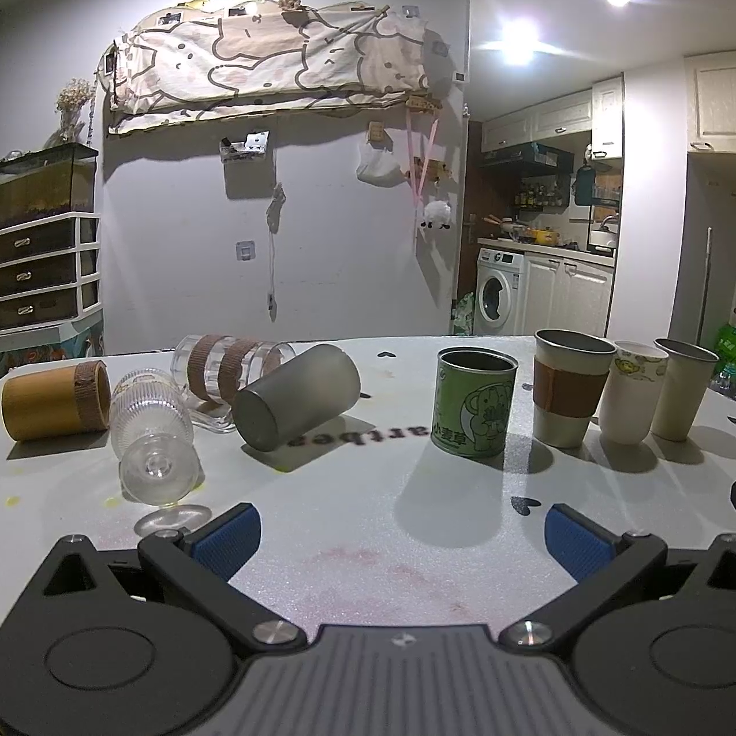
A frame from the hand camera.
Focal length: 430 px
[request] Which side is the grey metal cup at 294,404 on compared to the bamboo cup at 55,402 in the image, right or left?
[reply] Right
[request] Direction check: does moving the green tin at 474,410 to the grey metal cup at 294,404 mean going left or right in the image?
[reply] Left
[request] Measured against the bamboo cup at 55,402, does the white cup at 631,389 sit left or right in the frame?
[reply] Right
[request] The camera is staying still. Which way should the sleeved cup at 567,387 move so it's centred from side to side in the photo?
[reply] Left
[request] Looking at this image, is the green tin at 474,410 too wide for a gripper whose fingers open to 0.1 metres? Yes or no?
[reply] No
